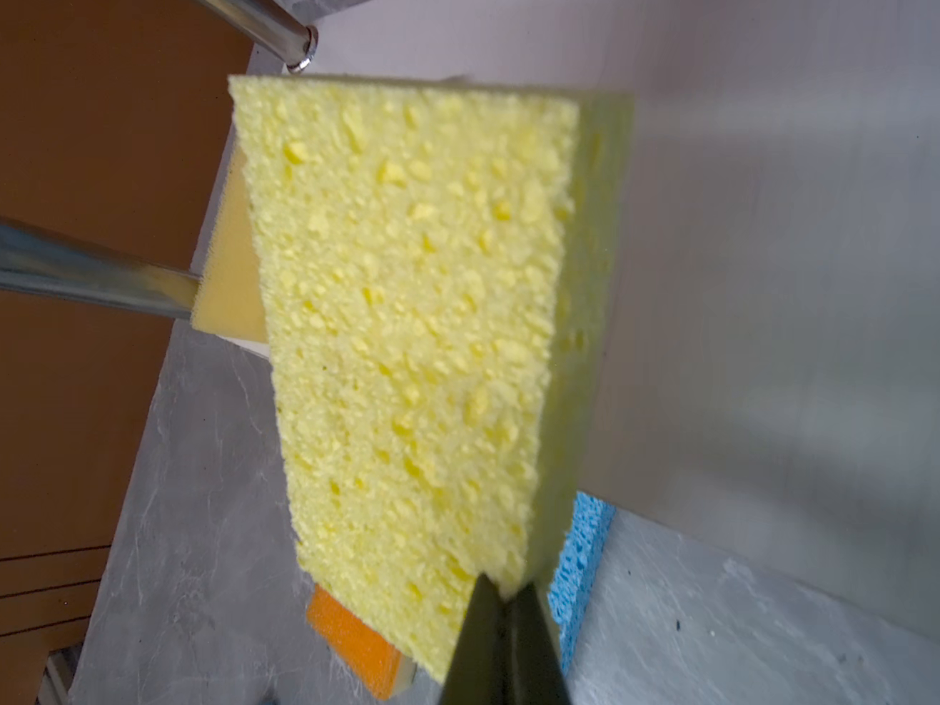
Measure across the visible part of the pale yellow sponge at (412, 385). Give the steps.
True span: about 10.7 cm
Endpoints: (397, 649), (431, 84)
Span in the image = sqrt((431 - 397)^2 + (649 - 84)^2) = 566 px
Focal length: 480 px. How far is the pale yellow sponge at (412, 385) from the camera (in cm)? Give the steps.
Depth = focal length * true span / span in the image = 480 * 10.7 / 566 = 9.1 cm
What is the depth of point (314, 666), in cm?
28.9
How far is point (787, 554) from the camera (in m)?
0.117
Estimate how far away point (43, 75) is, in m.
0.425
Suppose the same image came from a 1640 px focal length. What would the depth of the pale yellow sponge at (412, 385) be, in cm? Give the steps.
Depth = focal length * true span / span in the image = 1640 * 10.7 / 566 = 31.0 cm
